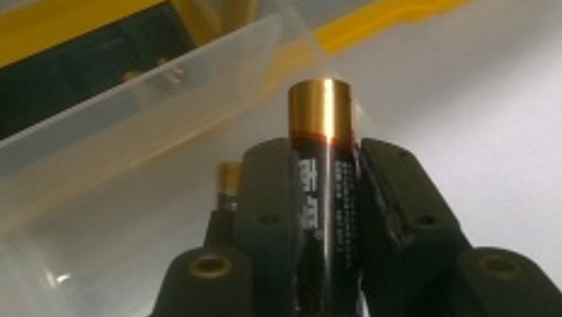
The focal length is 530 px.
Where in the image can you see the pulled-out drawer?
(88, 153)

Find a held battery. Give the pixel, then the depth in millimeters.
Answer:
(325, 209), 91 millimeters

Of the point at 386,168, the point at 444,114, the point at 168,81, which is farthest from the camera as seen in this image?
the point at 444,114

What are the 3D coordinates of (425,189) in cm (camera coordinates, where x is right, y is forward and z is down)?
(2.3, 8.4, 0.5)

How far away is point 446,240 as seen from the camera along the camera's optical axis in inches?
2.91

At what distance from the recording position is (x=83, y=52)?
0.775ft

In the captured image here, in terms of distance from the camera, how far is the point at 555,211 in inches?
10.72

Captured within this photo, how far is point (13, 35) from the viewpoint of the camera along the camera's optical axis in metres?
0.124

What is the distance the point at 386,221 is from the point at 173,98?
0.116 meters

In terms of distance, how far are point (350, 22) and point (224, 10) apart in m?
0.074

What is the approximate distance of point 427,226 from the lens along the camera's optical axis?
0.246 ft

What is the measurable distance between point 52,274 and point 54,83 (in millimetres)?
83

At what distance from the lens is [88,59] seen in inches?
9.28

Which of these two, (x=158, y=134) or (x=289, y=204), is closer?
(x=289, y=204)

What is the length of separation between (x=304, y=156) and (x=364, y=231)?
16 mm

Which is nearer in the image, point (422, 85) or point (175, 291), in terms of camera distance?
point (175, 291)

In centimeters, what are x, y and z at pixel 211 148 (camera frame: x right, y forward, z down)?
(-3.2, 24.5, -0.5)

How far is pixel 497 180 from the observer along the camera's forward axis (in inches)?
10.68

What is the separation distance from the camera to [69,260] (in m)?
0.218
